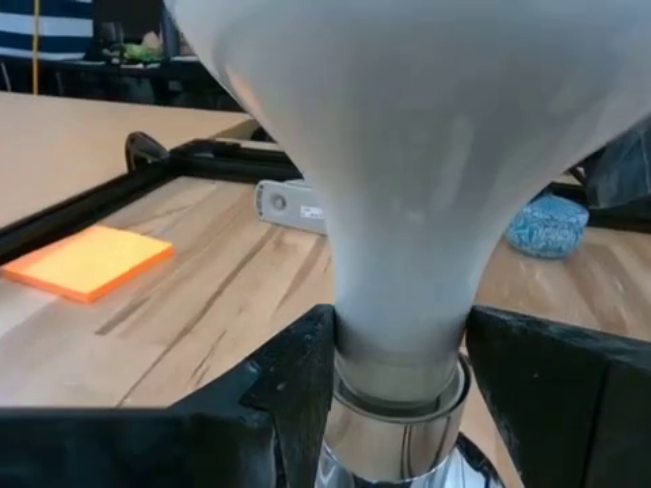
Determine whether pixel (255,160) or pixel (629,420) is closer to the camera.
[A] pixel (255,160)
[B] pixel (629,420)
B

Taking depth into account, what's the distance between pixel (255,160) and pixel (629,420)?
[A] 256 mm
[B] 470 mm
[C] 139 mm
B

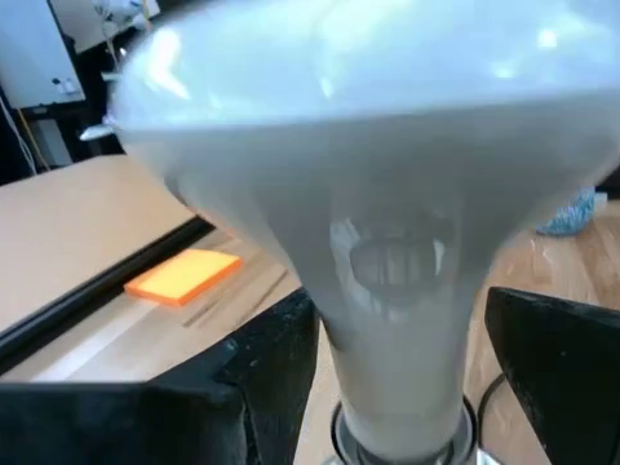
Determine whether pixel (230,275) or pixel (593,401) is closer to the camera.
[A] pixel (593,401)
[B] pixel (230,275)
A

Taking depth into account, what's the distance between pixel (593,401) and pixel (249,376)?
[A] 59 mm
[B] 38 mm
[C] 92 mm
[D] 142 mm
A

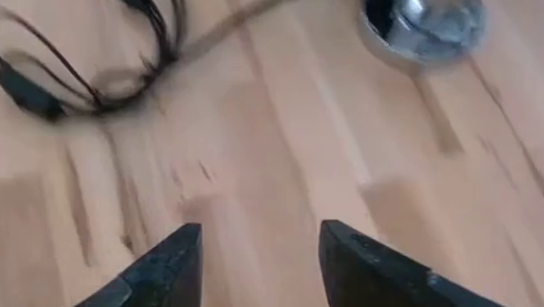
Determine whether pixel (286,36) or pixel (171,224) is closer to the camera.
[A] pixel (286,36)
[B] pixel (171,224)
B

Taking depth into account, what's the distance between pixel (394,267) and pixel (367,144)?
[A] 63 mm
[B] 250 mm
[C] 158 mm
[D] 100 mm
B

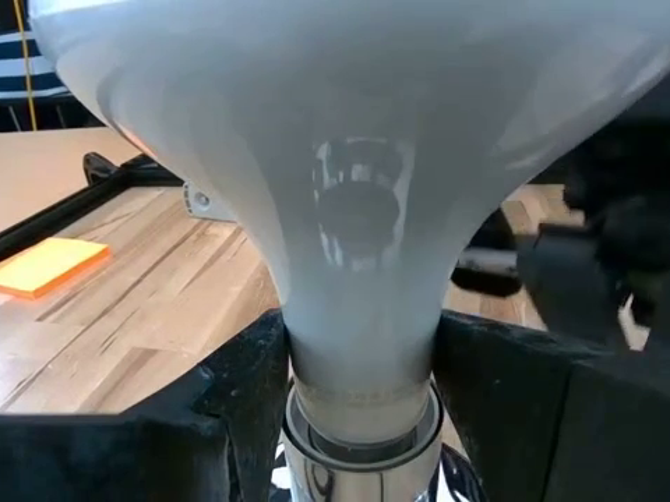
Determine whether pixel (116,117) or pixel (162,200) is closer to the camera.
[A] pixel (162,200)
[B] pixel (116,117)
B

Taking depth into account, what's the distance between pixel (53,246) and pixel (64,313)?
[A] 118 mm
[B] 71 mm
A

